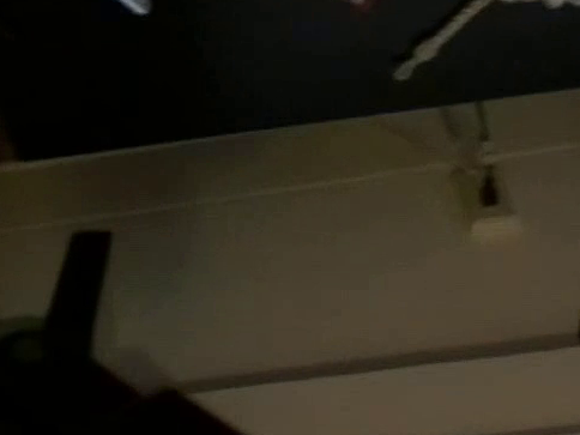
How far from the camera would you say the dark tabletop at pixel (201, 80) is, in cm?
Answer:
101.7
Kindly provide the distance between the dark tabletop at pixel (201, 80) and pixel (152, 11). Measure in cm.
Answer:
11.3
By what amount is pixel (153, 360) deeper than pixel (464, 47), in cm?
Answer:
33.9
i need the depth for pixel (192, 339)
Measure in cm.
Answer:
137.6
